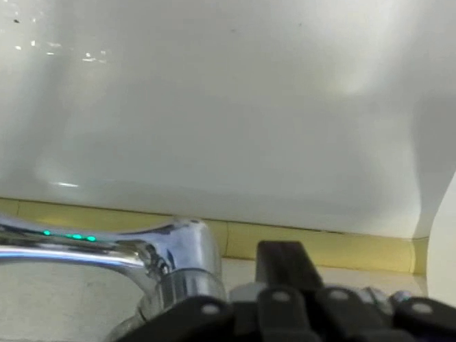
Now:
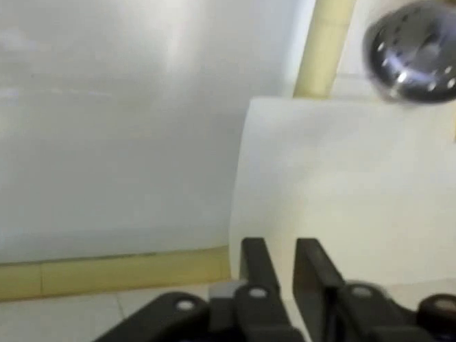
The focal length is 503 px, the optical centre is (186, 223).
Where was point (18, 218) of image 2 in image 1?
[208, 173]
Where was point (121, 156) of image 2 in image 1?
[326, 124]
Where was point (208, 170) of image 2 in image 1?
[413, 153]
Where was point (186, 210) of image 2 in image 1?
[376, 192]
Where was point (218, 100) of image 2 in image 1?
[449, 76]
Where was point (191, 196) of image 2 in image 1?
[386, 177]
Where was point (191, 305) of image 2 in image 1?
on the gripper
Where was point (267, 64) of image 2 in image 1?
out of view
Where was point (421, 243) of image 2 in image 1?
out of view
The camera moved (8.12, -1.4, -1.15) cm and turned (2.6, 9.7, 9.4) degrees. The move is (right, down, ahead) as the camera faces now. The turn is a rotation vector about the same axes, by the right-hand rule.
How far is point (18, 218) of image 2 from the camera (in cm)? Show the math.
Same point in image 1: (208, 173)
Lens distortion: small
Without the rotation = (208, 173) rotated by (-2.6, -9.7, -9.4) degrees = (116, 200)
Parallax in x = 116 - 18 = 98 px
Pixels from centre = 116 - 186 = -70 px
Depth = (focal length * move right - pixels from centre * move ahead) / parallax = (503 * 8.12 - (-70) * (-1.15)) / 98 = (4084.36 - 80.5) / 98 = 4003.86 / 98 = 40.9 cm
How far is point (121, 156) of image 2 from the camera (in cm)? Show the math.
Same point in image 1: (326, 124)
Lens distortion: small
Without the rotation = (326, 124) rotated by (-2.6, -9.7, -9.4) degrees = (222, 136)
Parallax in x = 222 - 121 = 101 px
Pixels from centre = 222 - 186 = 36 px
Depth = (focal length * move right - pixels from centre * move ahead) / parallax = (503 * 8.12 - 36 * (-1.15)) / 101 = (4084.36 - (-41.4)) / 101 = 4125.76 / 101 = 40.8 cm
